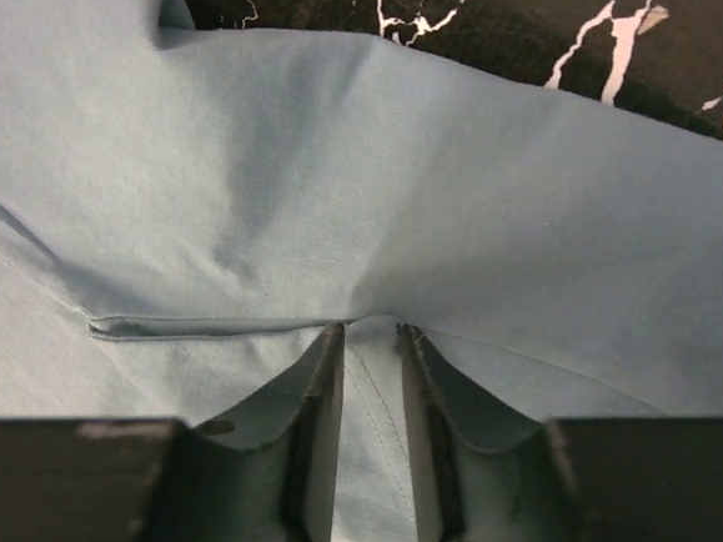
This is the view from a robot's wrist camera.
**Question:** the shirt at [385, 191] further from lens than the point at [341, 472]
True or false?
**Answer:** False

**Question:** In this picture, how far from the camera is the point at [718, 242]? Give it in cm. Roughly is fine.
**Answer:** 12 cm

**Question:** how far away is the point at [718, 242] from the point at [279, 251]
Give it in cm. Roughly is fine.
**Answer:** 12 cm

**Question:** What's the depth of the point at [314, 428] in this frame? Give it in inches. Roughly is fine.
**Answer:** 3 in

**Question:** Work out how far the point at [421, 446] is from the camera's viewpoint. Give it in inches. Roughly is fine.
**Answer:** 4 in

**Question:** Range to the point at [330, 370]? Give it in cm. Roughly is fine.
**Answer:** 11 cm

